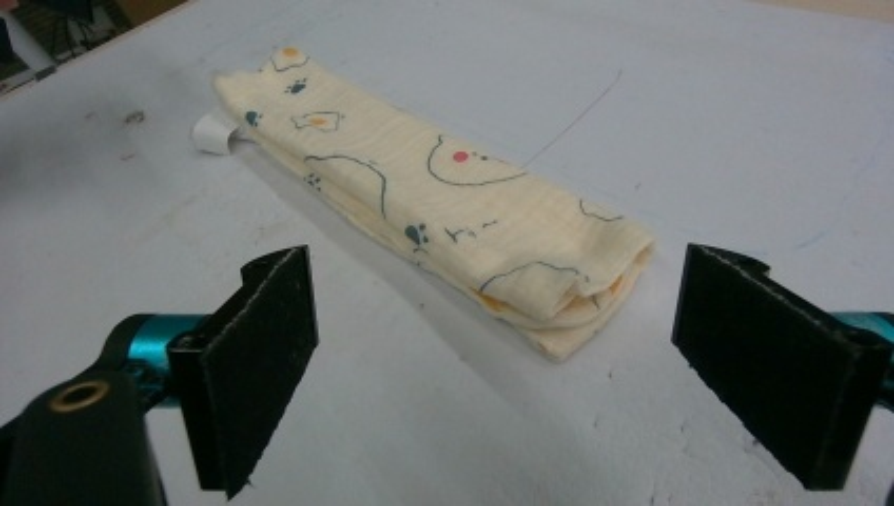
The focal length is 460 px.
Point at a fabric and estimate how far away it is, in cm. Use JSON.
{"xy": [545, 256], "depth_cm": 17.9}
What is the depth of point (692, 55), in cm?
27.8
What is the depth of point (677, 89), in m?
0.261
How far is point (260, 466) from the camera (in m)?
0.171
